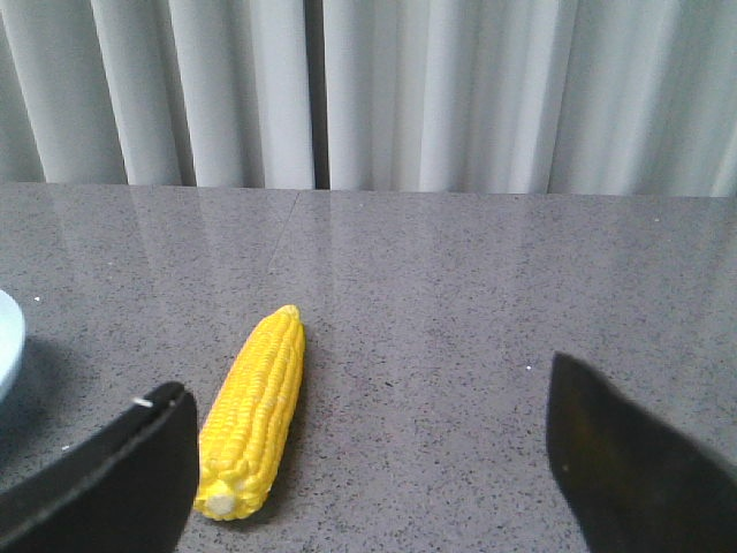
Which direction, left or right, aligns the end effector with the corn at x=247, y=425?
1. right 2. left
2.
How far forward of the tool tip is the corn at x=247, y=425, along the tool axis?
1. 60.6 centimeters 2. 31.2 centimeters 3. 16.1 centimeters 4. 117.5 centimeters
3.
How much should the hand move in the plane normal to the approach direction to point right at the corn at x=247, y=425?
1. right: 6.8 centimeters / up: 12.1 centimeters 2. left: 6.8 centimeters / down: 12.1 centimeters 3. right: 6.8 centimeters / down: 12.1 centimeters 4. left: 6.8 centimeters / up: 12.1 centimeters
2.
